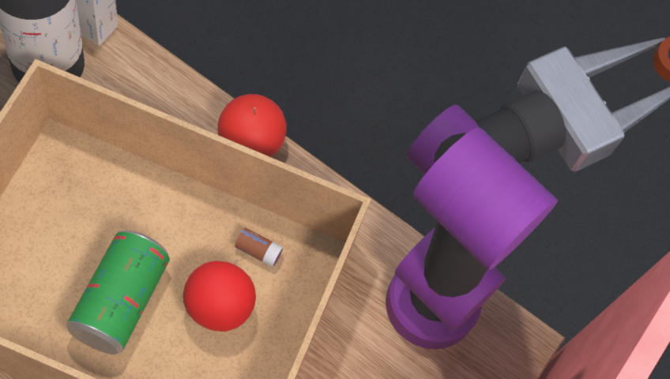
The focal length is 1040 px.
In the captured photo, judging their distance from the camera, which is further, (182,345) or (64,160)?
(64,160)

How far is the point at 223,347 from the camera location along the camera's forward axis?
114.6 centimetres

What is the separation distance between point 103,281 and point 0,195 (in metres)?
0.188

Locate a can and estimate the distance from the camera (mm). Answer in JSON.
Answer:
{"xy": [118, 292], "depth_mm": 1090}

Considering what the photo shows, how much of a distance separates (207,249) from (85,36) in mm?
324

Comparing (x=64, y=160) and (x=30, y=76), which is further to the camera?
(x=64, y=160)

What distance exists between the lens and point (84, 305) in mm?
1085

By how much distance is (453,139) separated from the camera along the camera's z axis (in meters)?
1.072

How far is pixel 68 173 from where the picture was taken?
1.212 meters

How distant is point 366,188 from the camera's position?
7.455 ft

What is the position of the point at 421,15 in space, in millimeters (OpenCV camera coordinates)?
(209, -420, 2497)

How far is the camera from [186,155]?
1.186 meters

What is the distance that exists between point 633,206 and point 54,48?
60.90 inches

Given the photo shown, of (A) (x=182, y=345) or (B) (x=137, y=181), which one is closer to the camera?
(A) (x=182, y=345)

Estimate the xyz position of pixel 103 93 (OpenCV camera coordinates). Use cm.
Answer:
(-25.3, -10.5, 113.2)

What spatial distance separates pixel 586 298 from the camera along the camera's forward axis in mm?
2229

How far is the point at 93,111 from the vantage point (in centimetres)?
117.9

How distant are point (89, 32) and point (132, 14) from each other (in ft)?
3.730
